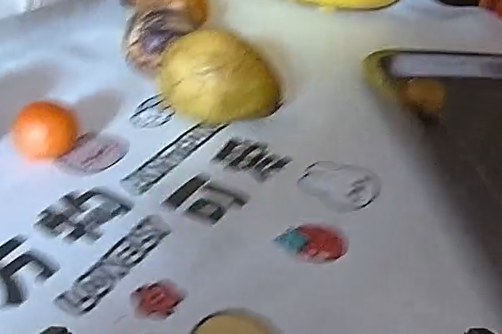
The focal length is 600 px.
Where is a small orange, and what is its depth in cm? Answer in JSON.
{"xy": [45, 131], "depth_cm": 28.2}
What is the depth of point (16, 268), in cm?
22.7
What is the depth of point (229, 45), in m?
0.318
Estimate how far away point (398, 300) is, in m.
0.243
